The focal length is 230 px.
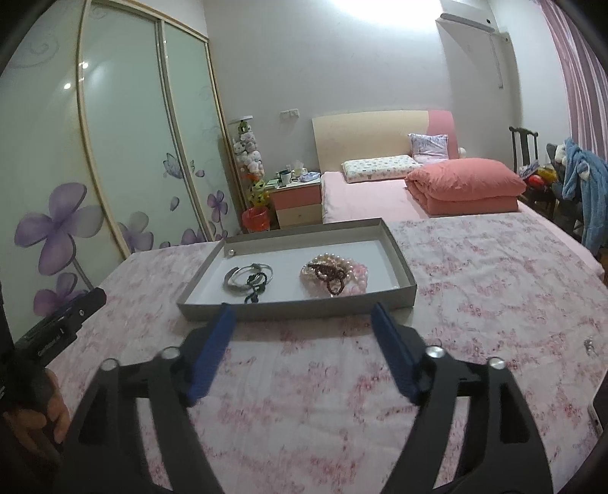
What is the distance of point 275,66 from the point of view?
1771mm

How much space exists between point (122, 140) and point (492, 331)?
60.35 inches

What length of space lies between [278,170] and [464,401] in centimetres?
238.3

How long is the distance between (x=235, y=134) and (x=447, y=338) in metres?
2.354

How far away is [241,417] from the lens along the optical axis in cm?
17.7

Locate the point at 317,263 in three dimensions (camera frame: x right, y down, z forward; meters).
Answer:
(0.023, 0.024, 0.366)

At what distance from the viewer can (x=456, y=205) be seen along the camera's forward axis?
3.443ft

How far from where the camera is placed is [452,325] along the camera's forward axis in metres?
0.222

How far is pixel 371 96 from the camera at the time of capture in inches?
72.74

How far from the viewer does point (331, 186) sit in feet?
5.931

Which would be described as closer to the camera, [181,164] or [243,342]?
[243,342]

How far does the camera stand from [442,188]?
1025 millimetres

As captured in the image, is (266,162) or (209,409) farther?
(266,162)

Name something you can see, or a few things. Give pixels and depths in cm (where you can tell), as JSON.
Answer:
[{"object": "cloth-covered table", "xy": [494, 288], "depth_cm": 24.5}, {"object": "dark cord", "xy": [249, 279]}, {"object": "dark red bead strand", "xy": [334, 275]}, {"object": "shallow grey box", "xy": [304, 304], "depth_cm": 26.8}]

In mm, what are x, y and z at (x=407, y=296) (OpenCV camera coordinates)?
(125, 58, 256)

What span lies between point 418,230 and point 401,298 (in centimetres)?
22.5

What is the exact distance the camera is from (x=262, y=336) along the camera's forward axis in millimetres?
271

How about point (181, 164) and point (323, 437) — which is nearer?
point (323, 437)
